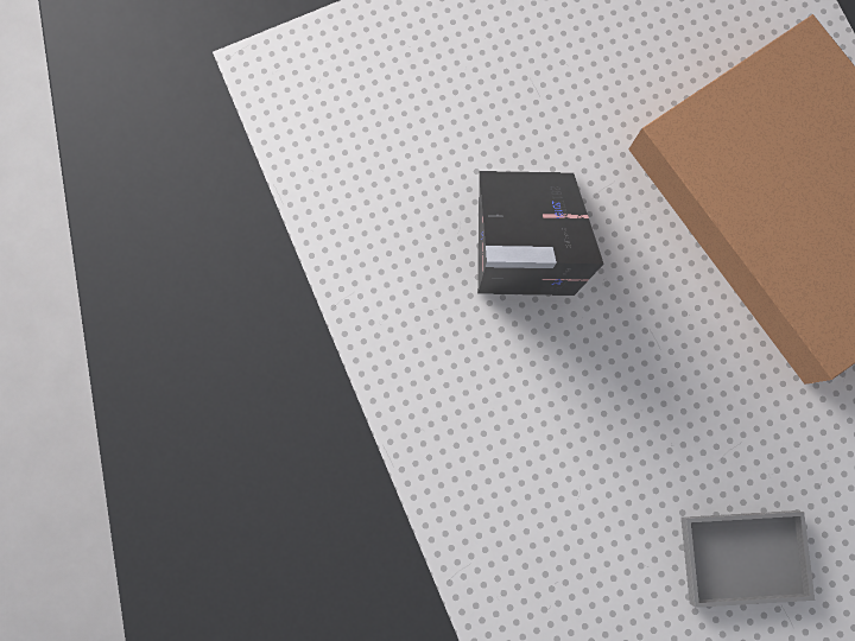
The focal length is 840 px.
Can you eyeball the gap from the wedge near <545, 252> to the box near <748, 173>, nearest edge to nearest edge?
4.0 cm.
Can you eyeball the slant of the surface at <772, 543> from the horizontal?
0 degrees.
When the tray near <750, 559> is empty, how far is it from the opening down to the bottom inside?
1.0 cm.
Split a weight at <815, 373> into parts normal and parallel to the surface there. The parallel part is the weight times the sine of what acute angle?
90 degrees.
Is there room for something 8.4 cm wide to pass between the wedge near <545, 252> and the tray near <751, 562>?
Yes.
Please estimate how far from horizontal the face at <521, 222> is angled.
49 degrees.
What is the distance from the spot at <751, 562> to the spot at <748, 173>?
24.0 cm.
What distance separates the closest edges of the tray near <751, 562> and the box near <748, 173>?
8.0 cm.
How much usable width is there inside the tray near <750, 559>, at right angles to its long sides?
4.7 cm.
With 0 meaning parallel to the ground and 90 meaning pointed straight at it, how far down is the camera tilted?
81 degrees.
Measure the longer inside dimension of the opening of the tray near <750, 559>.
6.7 cm.
